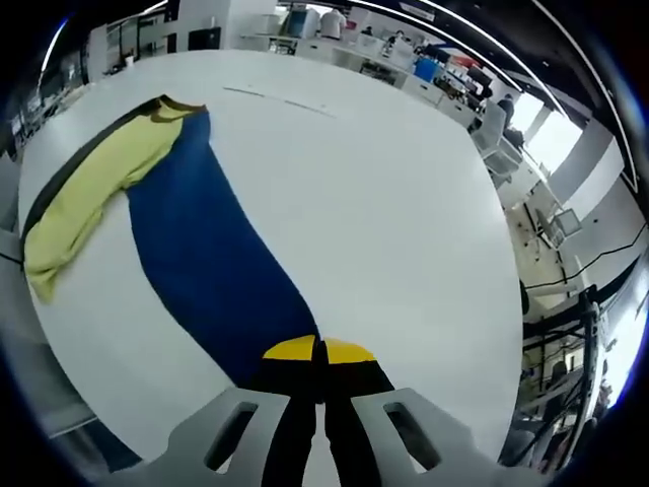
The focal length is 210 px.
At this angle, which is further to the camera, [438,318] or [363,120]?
[363,120]

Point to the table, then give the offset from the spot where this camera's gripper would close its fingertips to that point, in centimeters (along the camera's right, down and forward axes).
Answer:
[406, 203], offset (10.4, -11.0, 14.5)

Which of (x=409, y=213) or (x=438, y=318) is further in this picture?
(x=409, y=213)

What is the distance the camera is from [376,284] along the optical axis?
0.650 ft

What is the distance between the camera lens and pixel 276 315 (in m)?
0.156

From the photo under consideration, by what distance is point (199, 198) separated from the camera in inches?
7.88

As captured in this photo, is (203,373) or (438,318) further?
(438,318)

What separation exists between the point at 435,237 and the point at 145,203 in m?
0.359

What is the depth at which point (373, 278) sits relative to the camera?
0.659 ft

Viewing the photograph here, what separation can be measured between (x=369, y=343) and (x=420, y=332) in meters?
0.056

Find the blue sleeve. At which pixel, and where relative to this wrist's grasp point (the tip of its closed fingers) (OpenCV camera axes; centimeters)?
(203, 254), offset (-11.7, -4.6, 4.5)

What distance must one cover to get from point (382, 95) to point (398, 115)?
0.158 metres

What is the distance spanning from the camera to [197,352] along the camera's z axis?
0.131 metres

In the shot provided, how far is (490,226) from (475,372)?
0.273m

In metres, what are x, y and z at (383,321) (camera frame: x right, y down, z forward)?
(0.057, 0.070, 0.180)

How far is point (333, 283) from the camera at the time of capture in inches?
7.45

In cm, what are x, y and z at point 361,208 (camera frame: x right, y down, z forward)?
(4.7, -4.1, 24.7)

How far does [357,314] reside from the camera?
0.586 feet

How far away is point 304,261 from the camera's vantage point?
7.67 inches
